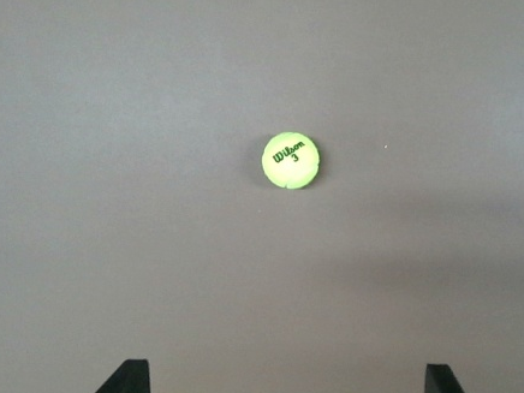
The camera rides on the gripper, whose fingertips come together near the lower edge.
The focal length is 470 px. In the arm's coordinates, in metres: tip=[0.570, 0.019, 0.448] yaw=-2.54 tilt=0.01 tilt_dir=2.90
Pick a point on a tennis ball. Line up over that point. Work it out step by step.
Tennis ball: at (291, 155)
Going straight down, the gripper lands at: (308, 229)
Gap right in the image ≈ -0.017 m
Gap up in the image ≈ 0.094 m
Image right, in the arm's axes = (cos(yaw), sin(yaw)) = (cos(-2.54), sin(-2.54)) = (-0.824, -0.566)
Image up, in the arm's axes = (-sin(yaw), cos(yaw)) = (0.566, -0.824)
Move = gap right × image right + gap up × image up = -0.017 × (-0.824, -0.566) + 0.094 × (0.566, -0.824) = (0.067, -0.068) m
Goal = tip + move = (0.570, 0.019) + (0.067, -0.068) = (0.637, -0.049) m
Distance to move = √(0.067² + (-0.068)²) = 0.095 m
Lined up to begin with (within 0.02 m)? 0.095 ≥ 0.02, so no
